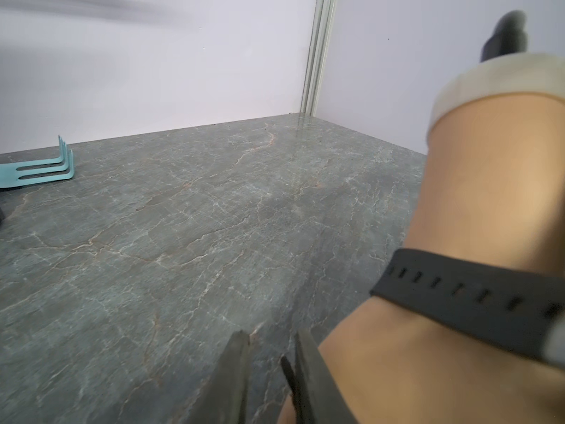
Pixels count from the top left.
estimated depth of pixel (83, 19) (millimeters): 328
pixel (145, 203) distance to camera (millimeters): 258
pixel (30, 214) camera range (millimeters): 219
camera range to pixel (227, 323) (millimeters): 165
pixel (158, 202) or pixel (223, 148) in front: pixel (158, 202)
pixel (138, 163) z distance from camera (millimeters): 328
